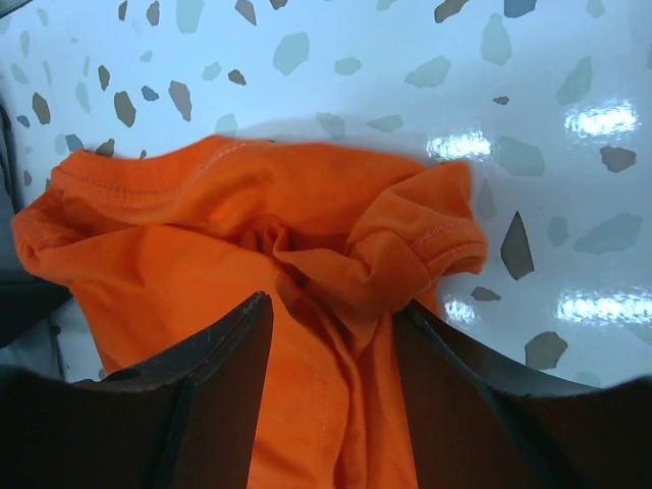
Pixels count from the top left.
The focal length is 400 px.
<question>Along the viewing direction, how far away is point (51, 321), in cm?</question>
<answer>That's 30.0 centimeters.</answer>
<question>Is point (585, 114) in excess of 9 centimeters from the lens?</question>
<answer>yes</answer>
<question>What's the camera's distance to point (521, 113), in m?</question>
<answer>The camera is 0.145 meters from point (521, 113).</answer>
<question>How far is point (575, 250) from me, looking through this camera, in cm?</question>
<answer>15.0 centimeters from the camera.</answer>
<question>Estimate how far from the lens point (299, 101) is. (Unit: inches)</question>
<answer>7.0 inches.</answer>
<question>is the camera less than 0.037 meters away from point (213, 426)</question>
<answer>no</answer>
